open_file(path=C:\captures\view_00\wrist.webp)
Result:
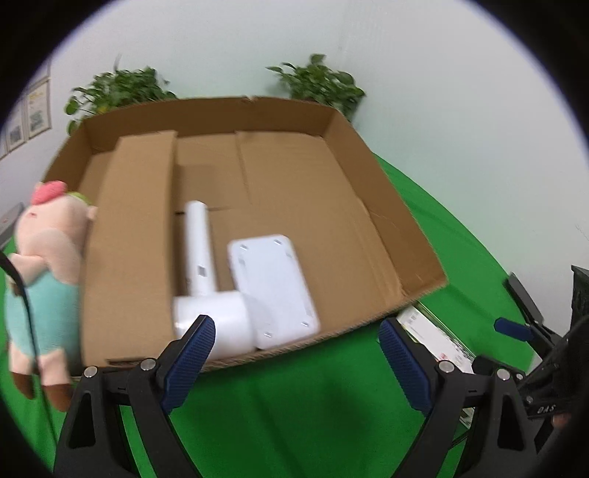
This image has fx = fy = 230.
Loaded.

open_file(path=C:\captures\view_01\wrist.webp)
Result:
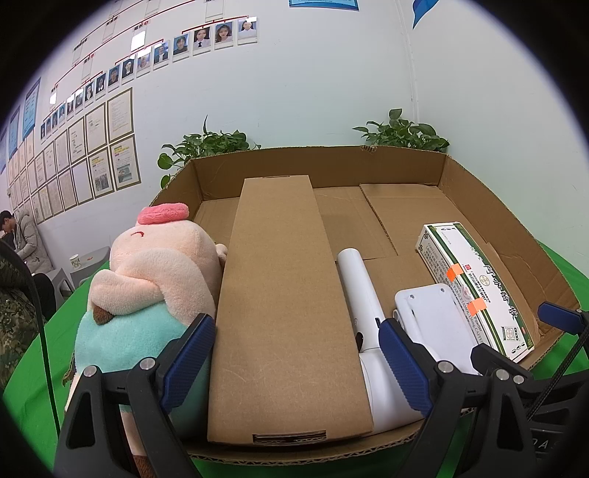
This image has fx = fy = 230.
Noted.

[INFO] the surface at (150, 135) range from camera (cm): 101.0
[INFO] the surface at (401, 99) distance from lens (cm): 92.8
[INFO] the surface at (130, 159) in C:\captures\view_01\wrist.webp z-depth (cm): 109.5
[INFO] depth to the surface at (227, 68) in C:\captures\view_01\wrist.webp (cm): 85.6
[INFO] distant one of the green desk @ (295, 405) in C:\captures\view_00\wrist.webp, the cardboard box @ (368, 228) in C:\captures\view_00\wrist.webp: cardboard box
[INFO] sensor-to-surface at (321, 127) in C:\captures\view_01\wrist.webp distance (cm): 102.7
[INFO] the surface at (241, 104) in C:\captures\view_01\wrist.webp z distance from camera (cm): 96.2
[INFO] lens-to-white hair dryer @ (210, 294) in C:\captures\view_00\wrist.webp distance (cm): 17.0
